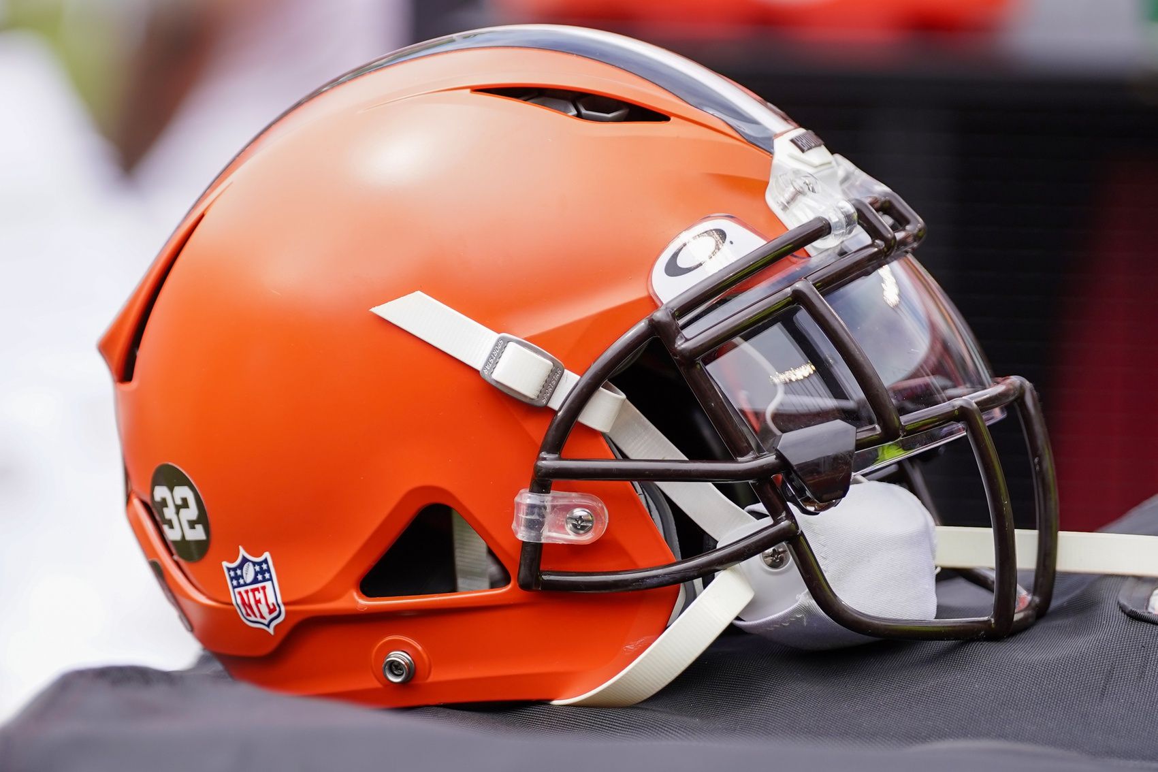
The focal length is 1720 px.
Work out how far the spot at [320, 311] is from the camera's viewpoint. No need to be exact. Spell it out. -> sixty-one centimetres
Quick one: depth of the football helmet at [553, 387]? No need to be exact. Spell it out. -> sixty centimetres
What is the distance between the camera and the helmet vent slot at [579, 104]? No need to be exact. Spell it out. -> sixty-five centimetres
Tell me the distance from the viewpoint to the clear visor. No need to be exact. Spell it out. -> sixty-one centimetres
